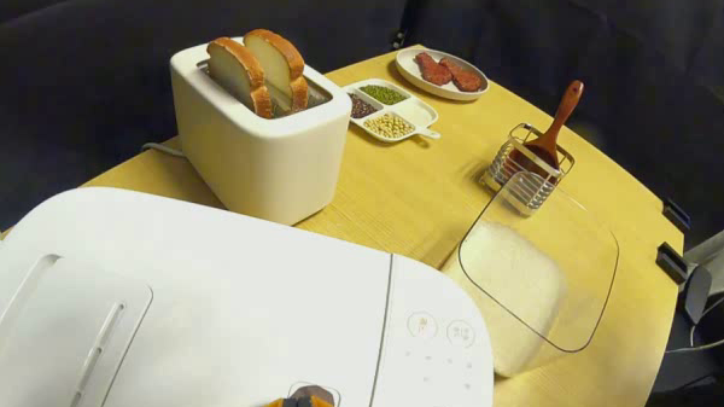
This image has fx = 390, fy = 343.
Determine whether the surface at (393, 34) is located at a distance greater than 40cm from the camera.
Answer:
yes
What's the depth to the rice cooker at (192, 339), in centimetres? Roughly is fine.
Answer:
approx. 15cm
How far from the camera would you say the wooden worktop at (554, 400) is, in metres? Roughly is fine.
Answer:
approx. 0.38m
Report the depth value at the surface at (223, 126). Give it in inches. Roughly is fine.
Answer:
approx. 15in
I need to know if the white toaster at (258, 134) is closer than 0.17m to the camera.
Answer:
no
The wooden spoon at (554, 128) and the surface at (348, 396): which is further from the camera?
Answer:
the wooden spoon at (554, 128)
